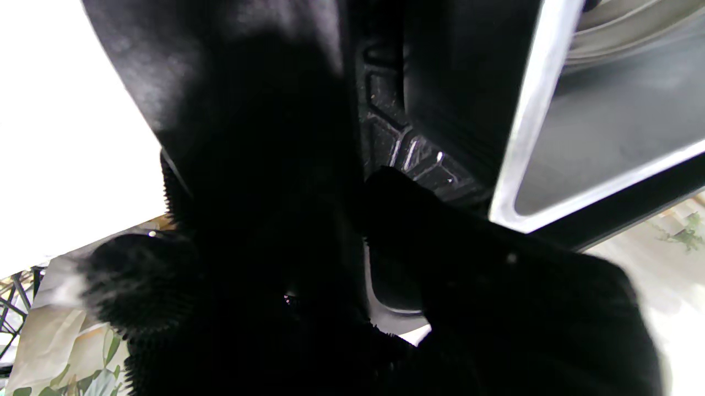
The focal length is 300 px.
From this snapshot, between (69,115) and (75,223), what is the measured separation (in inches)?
7.09

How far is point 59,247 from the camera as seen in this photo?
418 mm

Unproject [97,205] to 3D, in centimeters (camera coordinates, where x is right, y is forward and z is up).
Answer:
(-32.6, 39.2, -0.6)

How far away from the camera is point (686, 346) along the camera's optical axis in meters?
0.52

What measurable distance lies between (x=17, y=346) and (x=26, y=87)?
0.60 metres

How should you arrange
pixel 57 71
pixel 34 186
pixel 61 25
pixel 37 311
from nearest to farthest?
1. pixel 61 25
2. pixel 57 71
3. pixel 34 186
4. pixel 37 311

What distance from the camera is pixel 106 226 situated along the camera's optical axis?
42.9 centimetres

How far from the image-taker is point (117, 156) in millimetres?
350

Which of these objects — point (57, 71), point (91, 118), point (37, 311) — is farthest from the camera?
point (37, 311)

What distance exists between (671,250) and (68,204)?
110.6 centimetres

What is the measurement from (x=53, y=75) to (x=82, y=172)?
0.412 ft

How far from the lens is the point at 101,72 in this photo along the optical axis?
0.906 ft

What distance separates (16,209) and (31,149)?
10.0 cm

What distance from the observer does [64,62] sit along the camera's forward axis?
25.7cm

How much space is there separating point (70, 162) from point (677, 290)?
102.9cm

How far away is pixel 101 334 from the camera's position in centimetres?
57.5

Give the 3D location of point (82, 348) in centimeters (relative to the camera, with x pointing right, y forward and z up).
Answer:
(-49.5, 55.7, -27.8)

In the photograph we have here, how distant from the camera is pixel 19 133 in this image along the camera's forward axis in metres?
0.28

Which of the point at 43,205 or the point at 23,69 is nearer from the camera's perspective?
the point at 23,69

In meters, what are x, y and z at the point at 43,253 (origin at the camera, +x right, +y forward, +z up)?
(-0.423, 0.414, -0.073)

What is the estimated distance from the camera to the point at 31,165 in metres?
0.31

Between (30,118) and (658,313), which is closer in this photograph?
(30,118)

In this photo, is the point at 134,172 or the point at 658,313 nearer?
the point at 134,172
